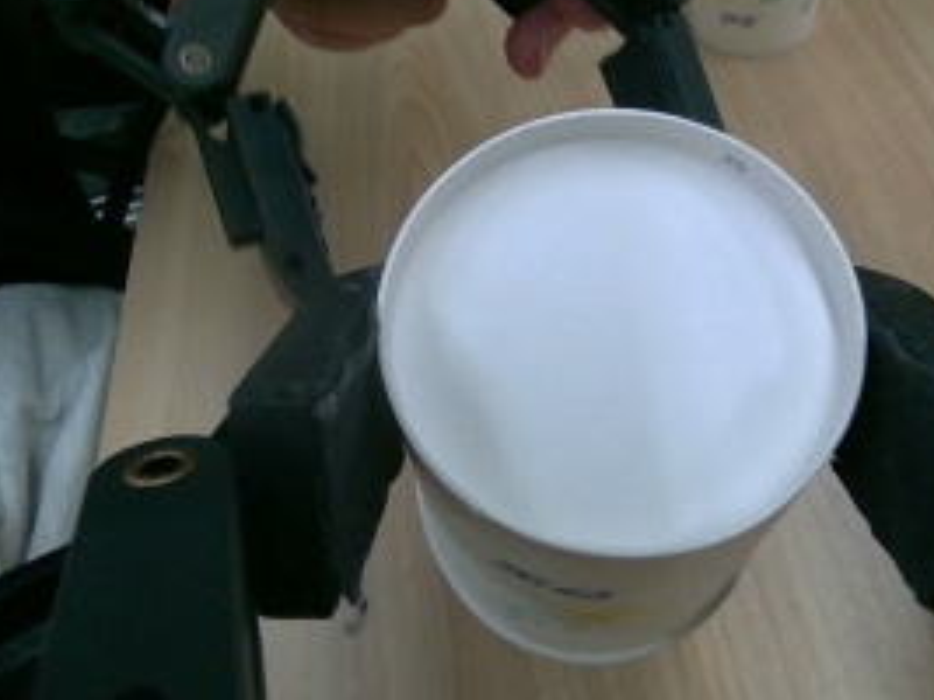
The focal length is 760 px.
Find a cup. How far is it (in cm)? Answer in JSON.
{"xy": [624, 306], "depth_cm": 8.8}
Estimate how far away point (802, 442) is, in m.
0.080
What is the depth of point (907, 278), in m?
0.250
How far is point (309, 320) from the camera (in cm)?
8.5
